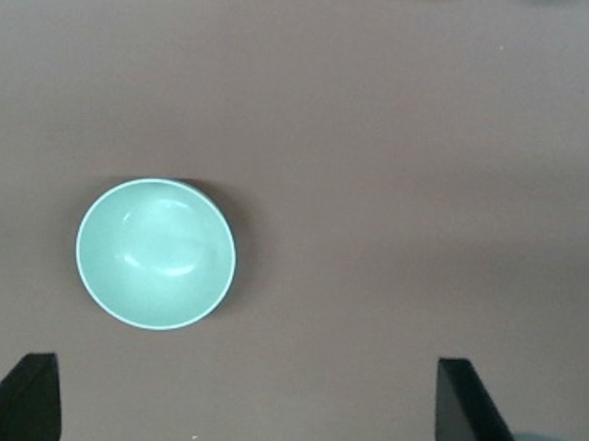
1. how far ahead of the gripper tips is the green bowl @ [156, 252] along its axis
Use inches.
approx. 16.5 in
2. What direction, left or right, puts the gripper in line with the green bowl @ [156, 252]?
left
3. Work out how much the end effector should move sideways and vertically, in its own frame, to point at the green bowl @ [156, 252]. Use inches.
4.5 in left, then 3.7 in down
